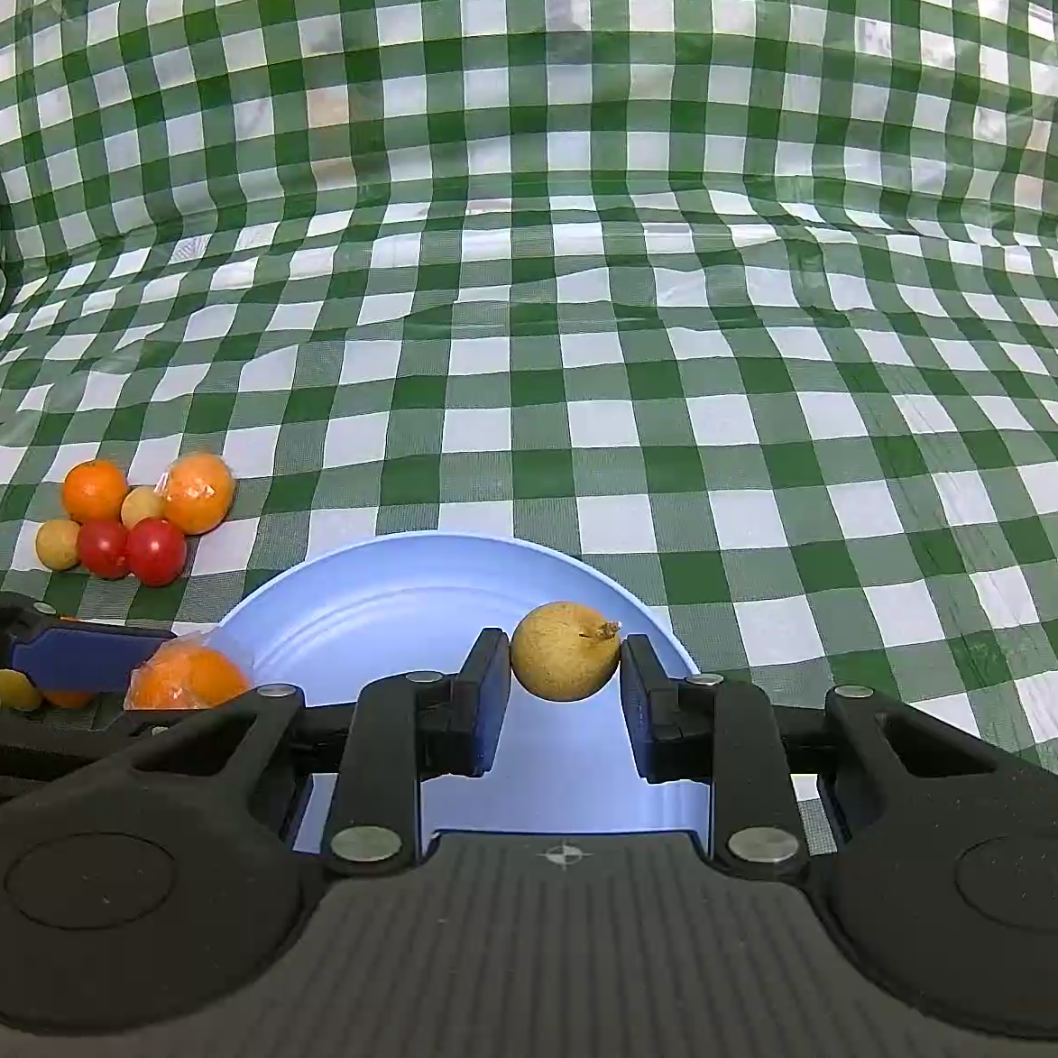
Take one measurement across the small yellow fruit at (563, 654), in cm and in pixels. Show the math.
Real span ≈ 2.2 cm
Edge pixels: (562, 701), (566, 602)
Span in pixels = sqrt((566 - 562)^2 + (701 - 602)^2) = 99 px
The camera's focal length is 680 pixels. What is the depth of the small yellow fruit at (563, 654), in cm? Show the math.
Depth = focal length * real span / span in pixels = 680 * 2.2 / 99 = 15.1 cm
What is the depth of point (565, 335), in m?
0.38
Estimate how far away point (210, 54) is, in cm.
38.3
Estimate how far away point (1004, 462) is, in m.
0.31
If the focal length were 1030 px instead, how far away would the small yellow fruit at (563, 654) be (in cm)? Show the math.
Depth = focal length * real span / span in pixels = 1030 * 2.2 / 99 = 22.9 cm
